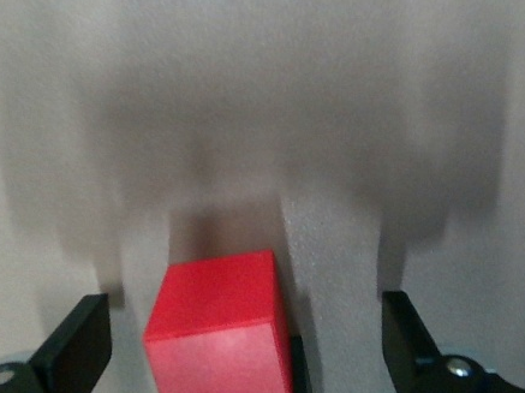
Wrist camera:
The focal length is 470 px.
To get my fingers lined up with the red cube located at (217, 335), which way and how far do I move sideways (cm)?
0.5 left

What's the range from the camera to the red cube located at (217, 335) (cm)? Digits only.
11.8

